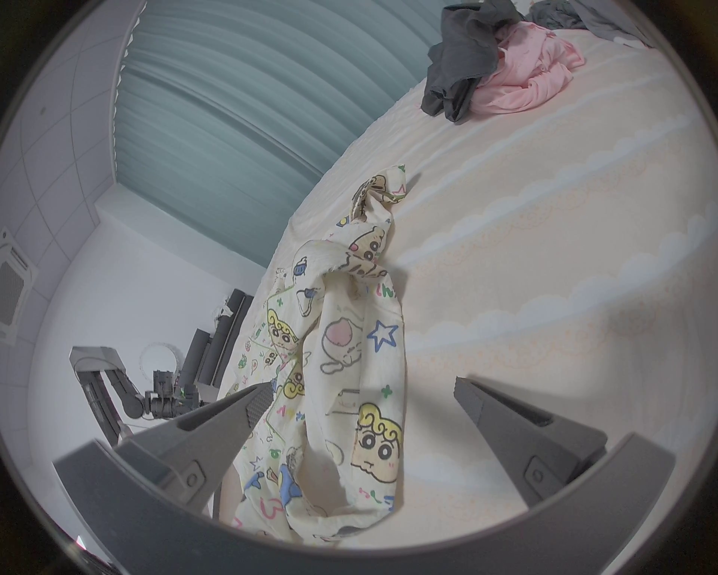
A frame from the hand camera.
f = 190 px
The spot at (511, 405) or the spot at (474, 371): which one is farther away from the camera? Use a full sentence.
Measured from the camera, the farther of the spot at (511, 405) and the spot at (474, 371) is the spot at (474, 371).

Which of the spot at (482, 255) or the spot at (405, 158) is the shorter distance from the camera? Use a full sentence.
Measured from the camera, the closer of the spot at (482, 255) and the spot at (405, 158) is the spot at (482, 255).

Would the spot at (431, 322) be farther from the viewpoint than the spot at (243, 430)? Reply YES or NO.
YES

